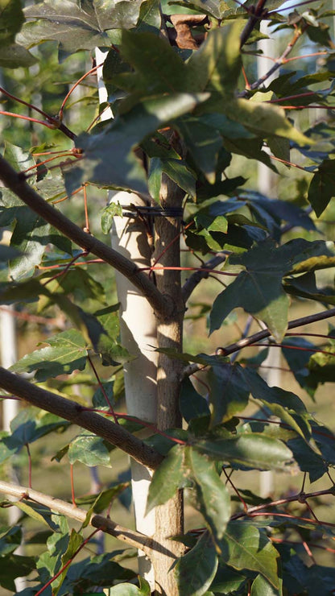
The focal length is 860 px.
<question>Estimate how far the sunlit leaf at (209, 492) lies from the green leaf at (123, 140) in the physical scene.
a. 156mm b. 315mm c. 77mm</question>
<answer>b. 315mm</answer>
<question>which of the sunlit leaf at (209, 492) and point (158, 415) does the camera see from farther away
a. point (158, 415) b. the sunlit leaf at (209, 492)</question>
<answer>a. point (158, 415)</answer>
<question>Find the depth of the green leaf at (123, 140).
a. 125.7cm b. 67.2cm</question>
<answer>b. 67.2cm</answer>
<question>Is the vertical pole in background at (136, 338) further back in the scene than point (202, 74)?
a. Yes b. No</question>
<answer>a. Yes</answer>
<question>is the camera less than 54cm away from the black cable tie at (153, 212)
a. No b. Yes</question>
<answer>a. No</answer>
